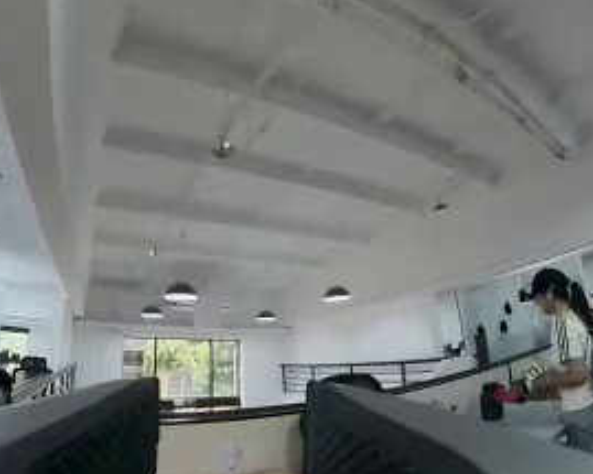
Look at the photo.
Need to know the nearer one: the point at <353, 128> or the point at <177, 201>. The point at <353, 128>
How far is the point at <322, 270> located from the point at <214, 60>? Approx. 5.90 m
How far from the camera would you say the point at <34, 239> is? Approx. 4.60 m
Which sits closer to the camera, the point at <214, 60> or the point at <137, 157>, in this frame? The point at <214, 60>
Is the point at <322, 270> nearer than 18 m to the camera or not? Yep
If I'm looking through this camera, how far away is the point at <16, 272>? Approx. 4.36 m
